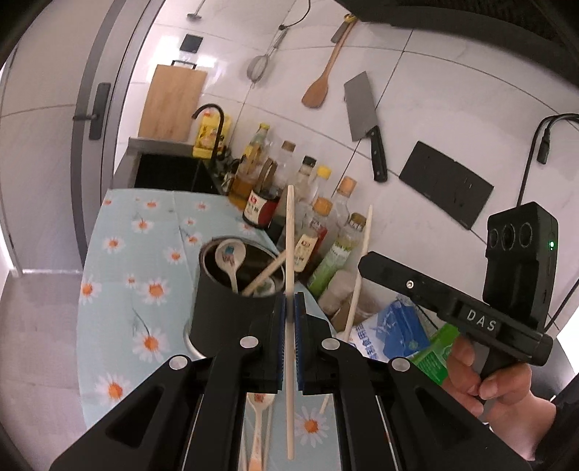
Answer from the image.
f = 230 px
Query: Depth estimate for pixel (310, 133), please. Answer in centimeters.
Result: The camera is 60.9 centimeters from pixel (310, 133).
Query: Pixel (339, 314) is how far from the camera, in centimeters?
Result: It's 42.7 centimeters away.
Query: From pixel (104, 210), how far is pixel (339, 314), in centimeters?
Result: Best guess: 61.7 centimeters.
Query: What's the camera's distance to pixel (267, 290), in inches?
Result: Roughly 10.7 inches from the viewpoint.
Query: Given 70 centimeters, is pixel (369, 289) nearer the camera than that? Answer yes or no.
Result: Yes.
